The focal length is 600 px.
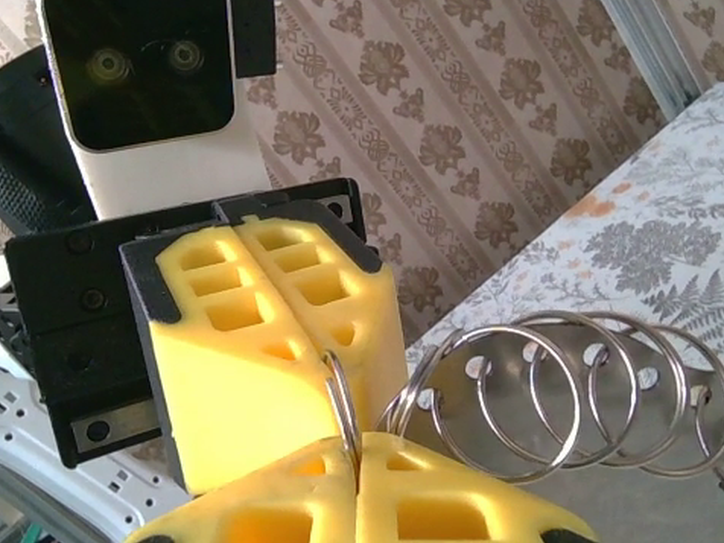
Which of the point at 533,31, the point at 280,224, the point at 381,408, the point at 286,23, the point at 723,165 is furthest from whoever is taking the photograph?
the point at 533,31

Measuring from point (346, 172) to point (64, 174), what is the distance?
0.585 m

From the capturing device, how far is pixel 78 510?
17.28 inches

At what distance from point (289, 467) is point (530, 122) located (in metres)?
0.811

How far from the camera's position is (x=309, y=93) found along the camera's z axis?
73.7 centimetres

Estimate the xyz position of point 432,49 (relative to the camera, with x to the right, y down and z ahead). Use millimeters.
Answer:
(92, -289, 759)

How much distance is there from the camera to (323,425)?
3.81 inches

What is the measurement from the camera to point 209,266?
0.410 feet

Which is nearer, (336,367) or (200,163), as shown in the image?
(336,367)

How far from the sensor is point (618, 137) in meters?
0.857

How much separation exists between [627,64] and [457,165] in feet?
0.943

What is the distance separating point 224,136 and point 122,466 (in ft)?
1.171

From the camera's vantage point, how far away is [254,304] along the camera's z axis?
0.380 ft

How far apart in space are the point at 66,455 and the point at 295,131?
629mm

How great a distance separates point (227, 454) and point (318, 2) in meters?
0.705

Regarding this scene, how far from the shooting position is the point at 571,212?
774 mm

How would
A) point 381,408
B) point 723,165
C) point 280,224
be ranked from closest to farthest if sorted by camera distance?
point 381,408, point 280,224, point 723,165

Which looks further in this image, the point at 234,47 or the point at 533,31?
the point at 533,31

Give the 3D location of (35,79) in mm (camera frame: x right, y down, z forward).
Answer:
(-113, -66, 197)

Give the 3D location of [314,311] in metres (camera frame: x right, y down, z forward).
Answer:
(-0.009, 0.007, 0.113)

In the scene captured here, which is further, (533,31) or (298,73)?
(533,31)

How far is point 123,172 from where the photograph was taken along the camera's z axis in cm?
15.2

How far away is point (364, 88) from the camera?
2.466ft
